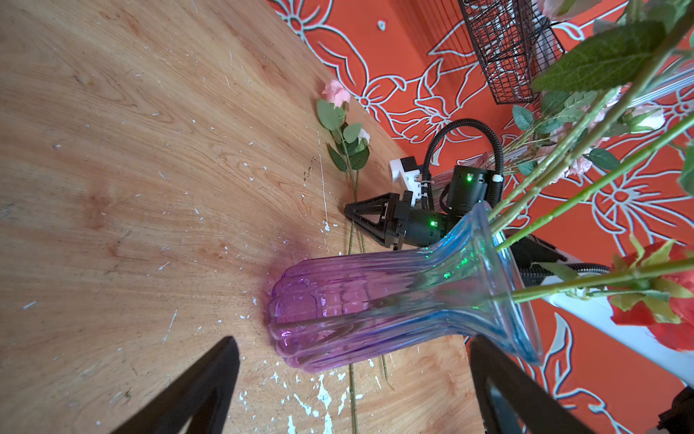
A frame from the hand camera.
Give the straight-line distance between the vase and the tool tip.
0.111 m
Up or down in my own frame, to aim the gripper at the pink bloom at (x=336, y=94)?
up
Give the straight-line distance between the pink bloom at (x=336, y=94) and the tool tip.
0.426 m
